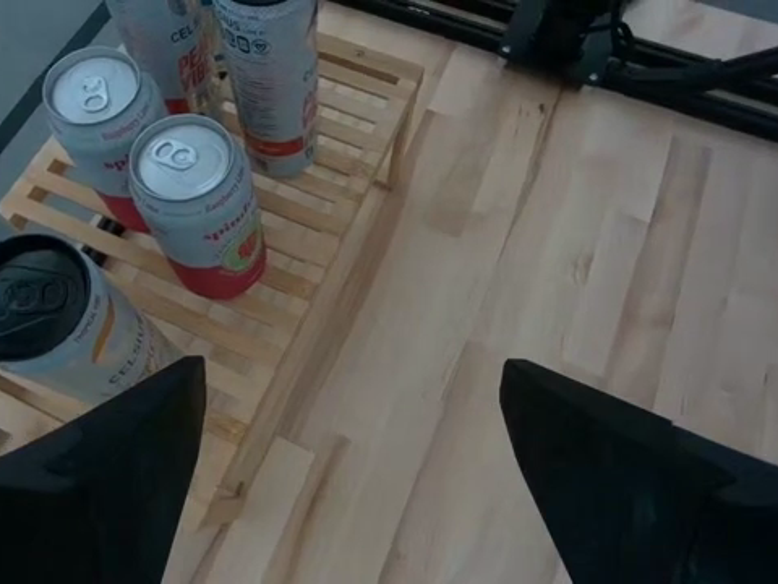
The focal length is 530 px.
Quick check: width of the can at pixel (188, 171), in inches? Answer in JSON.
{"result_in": 2}
